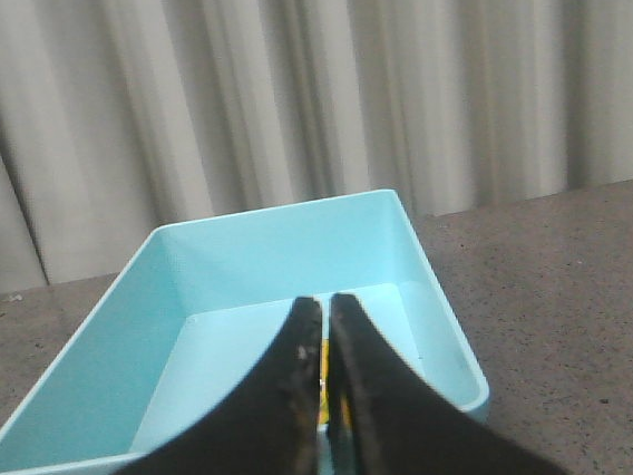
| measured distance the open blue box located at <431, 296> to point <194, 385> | 217 millimetres |
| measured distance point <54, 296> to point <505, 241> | 538 millimetres |
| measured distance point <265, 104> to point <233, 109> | 51 millimetres |
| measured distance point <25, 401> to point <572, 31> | 670 millimetres |
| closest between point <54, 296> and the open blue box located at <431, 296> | The open blue box located at <431, 296> |
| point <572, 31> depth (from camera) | 652 millimetres |
